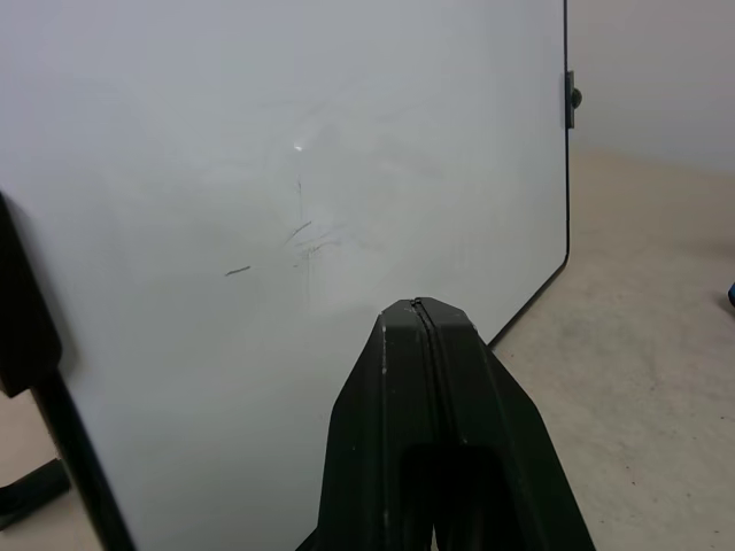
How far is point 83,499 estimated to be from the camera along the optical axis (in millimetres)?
86

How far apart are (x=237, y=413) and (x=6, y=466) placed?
4.62 inches

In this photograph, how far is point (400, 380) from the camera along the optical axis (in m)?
0.066

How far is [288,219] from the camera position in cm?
11.3

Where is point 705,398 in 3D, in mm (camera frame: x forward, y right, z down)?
(195, 148, 53)

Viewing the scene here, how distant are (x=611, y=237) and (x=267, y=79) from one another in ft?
1.058

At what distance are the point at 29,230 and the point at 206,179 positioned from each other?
0.110 feet

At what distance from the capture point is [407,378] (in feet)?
0.216

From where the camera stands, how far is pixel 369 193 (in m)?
0.136

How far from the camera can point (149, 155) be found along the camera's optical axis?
0.284 ft

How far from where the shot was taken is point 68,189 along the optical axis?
7.7 cm

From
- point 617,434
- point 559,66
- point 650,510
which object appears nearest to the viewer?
point 650,510

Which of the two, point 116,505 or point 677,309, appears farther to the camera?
point 677,309

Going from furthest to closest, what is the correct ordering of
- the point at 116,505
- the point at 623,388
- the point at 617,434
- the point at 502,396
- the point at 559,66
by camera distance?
1. the point at 559,66
2. the point at 623,388
3. the point at 617,434
4. the point at 116,505
5. the point at 502,396

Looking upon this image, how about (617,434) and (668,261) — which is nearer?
(617,434)

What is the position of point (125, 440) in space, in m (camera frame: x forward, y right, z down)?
(0.088, -0.048, 0.032)

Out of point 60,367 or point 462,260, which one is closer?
point 60,367

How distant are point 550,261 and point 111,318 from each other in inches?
10.15

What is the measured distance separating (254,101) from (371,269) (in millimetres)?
59

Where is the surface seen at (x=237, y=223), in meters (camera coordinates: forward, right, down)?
(0.102, -0.029, -0.012)

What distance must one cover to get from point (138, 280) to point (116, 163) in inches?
0.87

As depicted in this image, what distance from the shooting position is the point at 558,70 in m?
0.251

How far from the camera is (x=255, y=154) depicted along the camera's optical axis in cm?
10.4
